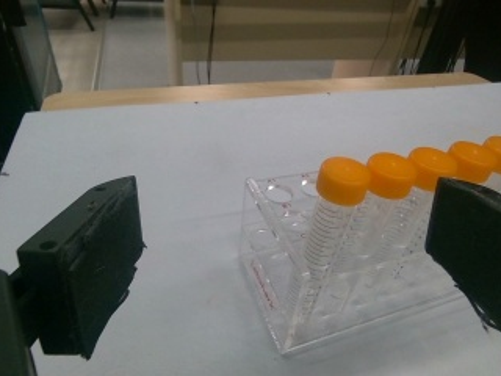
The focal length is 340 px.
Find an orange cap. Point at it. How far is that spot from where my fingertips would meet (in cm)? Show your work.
Where the fingertips would meet: at (278, 194), depth ~ 11.2 cm
Orange cap: at (345, 176), depth ~ 13.7 cm
Ahead = object depth - fingertip depth = 13.7 - 11.2 = 2.5 cm
Right of the fingertips ~ 2.9 cm
Down from the fingertips ~ -0.7 cm
Distance = sqrt(ahead**2 + right**2 + down**2) = sqrt(2.5**2 + 2.9**2 + (-0.7)**2) = 3.9 cm
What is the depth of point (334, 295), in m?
0.18
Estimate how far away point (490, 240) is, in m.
0.08
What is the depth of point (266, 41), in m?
1.59
